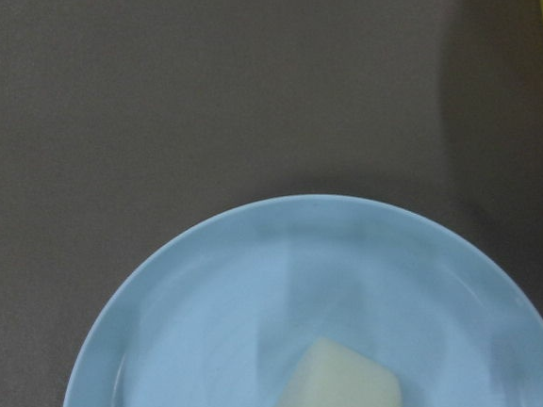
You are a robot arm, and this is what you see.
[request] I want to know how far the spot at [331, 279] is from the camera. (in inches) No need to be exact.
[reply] The camera is 7 in from the spot at [331, 279].
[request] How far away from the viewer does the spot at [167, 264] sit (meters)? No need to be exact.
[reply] It's 0.17 m away.
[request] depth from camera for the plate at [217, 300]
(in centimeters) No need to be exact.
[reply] Somewhere near 18 cm.
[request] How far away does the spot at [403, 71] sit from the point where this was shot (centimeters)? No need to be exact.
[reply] I'd say 18 cm.
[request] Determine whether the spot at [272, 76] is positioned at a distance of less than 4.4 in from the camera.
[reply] no
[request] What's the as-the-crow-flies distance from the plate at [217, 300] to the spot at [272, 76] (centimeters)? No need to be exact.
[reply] About 9 cm, straight-line.
